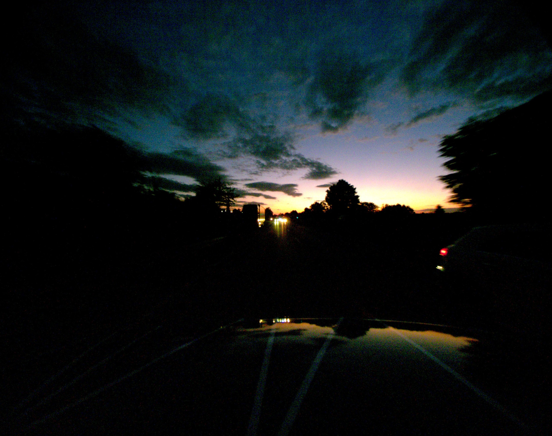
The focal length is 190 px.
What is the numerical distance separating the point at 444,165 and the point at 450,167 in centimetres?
79

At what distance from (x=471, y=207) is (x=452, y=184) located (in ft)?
10.2

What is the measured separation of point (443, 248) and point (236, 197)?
41.9m

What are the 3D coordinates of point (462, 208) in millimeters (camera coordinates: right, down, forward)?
(20851, -1355, 21822)

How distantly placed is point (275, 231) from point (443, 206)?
31.5m

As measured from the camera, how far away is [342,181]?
6080 centimetres

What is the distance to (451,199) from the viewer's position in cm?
2141

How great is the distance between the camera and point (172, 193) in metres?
27.2

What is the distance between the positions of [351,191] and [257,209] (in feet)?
129

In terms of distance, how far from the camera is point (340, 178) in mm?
60870

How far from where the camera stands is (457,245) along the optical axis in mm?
3122

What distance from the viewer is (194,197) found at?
39.2m

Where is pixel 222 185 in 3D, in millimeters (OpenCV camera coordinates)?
(-11804, -7587, 41966)

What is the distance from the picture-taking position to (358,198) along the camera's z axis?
2494 inches

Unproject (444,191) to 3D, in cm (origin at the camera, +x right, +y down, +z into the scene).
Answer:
(1917, -324, 2218)

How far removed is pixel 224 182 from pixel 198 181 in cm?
523

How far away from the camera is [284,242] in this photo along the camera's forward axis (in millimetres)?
13064

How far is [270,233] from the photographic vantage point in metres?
21.5
